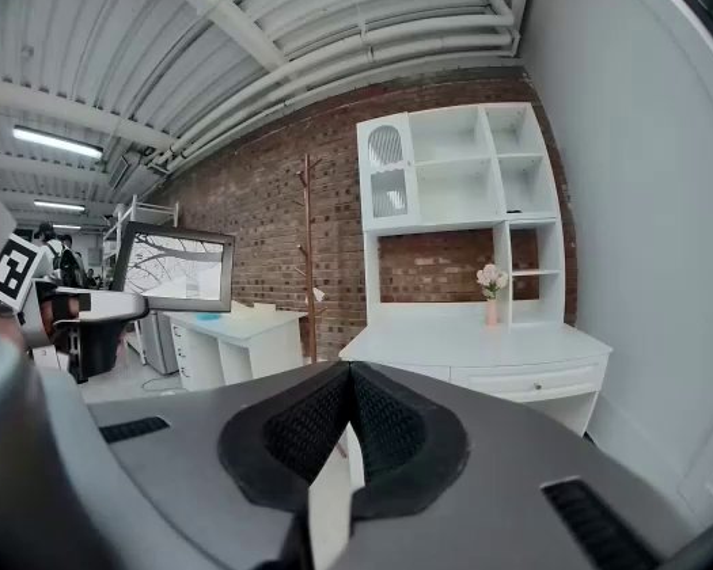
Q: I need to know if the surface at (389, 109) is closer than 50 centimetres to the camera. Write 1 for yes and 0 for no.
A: 0
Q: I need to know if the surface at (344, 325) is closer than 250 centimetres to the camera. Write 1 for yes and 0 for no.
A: 1
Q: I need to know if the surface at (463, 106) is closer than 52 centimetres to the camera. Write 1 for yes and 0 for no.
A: 0
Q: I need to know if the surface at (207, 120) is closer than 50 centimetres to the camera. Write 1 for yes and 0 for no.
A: 0
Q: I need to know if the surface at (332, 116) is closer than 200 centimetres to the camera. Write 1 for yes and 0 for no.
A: 1
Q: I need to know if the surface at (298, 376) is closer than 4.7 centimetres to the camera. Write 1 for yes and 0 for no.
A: 0
